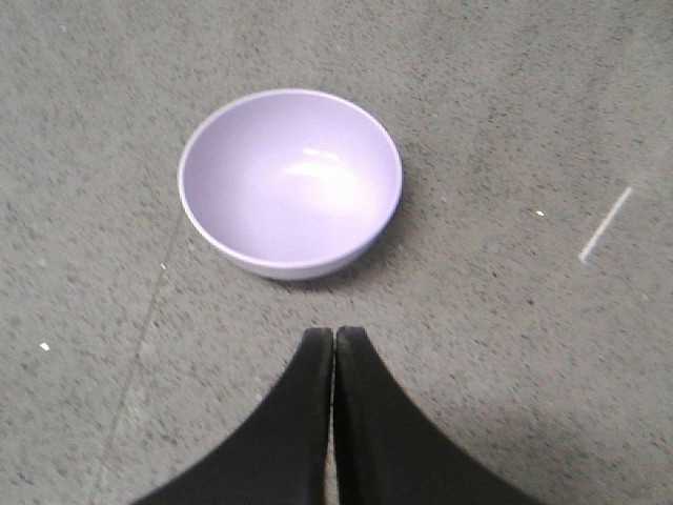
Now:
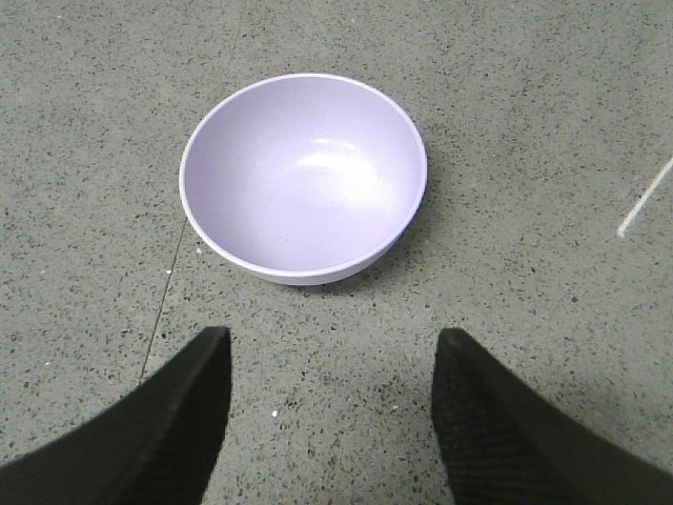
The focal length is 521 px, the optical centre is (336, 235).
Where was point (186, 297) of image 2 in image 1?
[178, 289]
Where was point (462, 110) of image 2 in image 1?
[434, 132]
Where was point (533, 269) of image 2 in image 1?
[495, 275]
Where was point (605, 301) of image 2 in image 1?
[556, 304]
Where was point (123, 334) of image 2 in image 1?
[118, 321]
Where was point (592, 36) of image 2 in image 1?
[551, 73]
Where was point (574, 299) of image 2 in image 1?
[530, 301]
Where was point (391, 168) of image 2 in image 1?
[371, 179]
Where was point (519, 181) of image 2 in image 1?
[484, 196]
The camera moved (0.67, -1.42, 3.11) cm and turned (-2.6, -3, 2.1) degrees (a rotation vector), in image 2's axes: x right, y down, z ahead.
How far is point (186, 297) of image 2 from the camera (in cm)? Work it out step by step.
Same point in image 1: (178, 289)
Lens distortion: small
Without the rotation = (178, 289) rotated by (2.6, 3, -2.1) degrees = (209, 270)
Shift in y = 270 − 297 = -27 px
Pixels from centre = 270 − 235 = 35 px
Depth = (focal length × move down − pixels from centre × move ahead) / shift = (521 × (-1.42) − 35 × 3.11) / (-27) = (-739.82 − 108.85) / (-27) = -848.67 / (-27) = 31.4 cm
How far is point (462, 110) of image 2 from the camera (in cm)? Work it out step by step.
Same point in image 1: (434, 132)
Lens distortion: small
Without the rotation = (434, 132) rotated by (2.6, 3, -2.1) degrees = (459, 102)
Shift in y = 102 − 110 = -8 px, too small to triangulate
Estimated depth ≈ 37.8 cm
